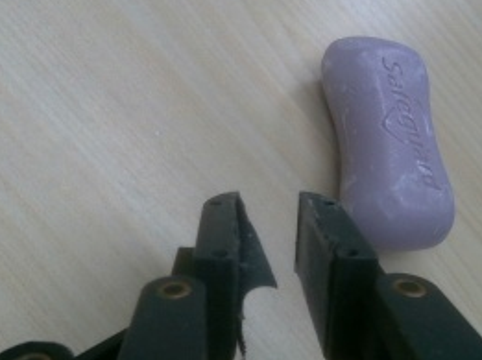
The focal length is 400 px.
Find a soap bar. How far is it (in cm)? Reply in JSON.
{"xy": [397, 192], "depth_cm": 14.7}
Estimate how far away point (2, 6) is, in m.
0.146
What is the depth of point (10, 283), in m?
0.126
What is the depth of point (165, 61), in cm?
16.4
